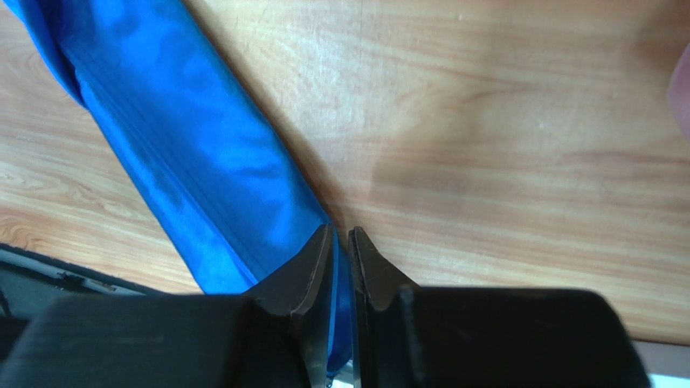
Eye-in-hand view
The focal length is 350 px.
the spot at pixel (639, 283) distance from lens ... 15.6 centimetres
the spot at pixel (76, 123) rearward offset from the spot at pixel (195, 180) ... 2.9 centimetres
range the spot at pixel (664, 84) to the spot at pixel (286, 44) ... 14.3 centimetres
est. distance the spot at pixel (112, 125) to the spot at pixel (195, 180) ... 5.3 centimetres
